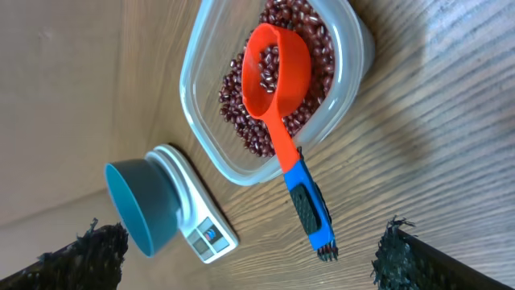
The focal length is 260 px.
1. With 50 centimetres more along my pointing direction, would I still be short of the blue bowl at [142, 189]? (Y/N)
N
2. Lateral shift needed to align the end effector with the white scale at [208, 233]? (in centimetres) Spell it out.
Left by eight centimetres
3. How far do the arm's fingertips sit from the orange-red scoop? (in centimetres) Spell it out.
Nine centimetres
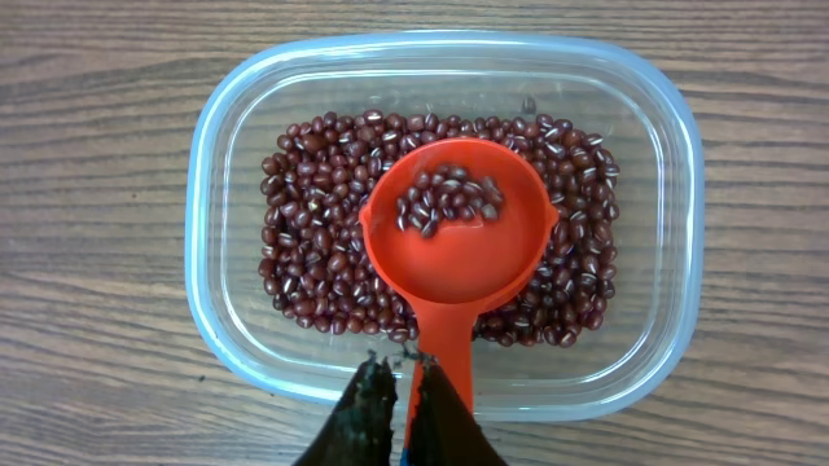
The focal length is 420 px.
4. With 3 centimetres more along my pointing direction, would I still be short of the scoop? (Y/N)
Y
